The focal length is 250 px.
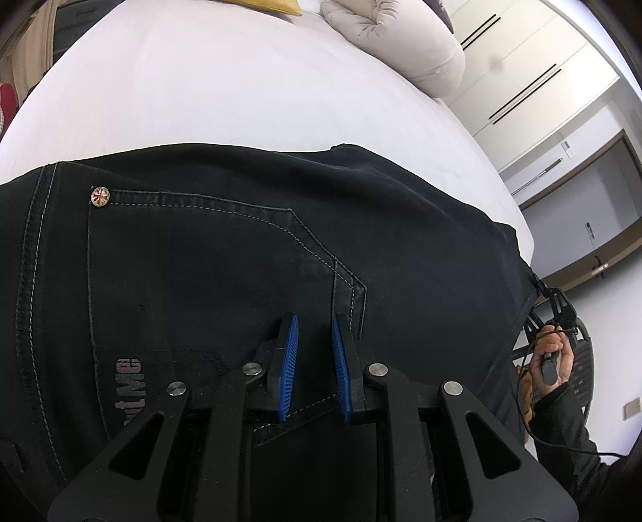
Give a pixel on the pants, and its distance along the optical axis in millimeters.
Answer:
[225, 257], 114 millimeters

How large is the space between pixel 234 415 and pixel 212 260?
74mm

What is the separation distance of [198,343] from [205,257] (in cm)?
3.9

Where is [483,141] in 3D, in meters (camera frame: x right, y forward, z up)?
(1.656, 1.850, 1.202)

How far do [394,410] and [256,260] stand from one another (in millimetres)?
92

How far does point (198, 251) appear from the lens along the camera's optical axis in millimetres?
108

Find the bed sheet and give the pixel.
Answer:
(209, 100)

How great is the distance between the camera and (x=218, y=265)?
0.364 ft

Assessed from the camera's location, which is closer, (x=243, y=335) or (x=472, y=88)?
(x=243, y=335)

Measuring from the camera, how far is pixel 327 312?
13.1cm

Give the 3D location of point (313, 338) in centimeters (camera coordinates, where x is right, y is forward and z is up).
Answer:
(-0.2, 12.2, -3.8)

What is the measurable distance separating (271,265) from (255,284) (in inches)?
0.54

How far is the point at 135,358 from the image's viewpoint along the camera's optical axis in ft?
0.26

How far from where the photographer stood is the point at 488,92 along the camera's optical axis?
158.0 cm

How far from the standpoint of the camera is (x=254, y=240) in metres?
0.13

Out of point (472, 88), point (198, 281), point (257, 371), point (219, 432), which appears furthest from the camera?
point (472, 88)

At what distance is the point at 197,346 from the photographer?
95mm

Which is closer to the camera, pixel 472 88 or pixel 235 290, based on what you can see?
pixel 235 290

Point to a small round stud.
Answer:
[99,197]

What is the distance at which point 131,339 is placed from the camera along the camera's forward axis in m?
0.08
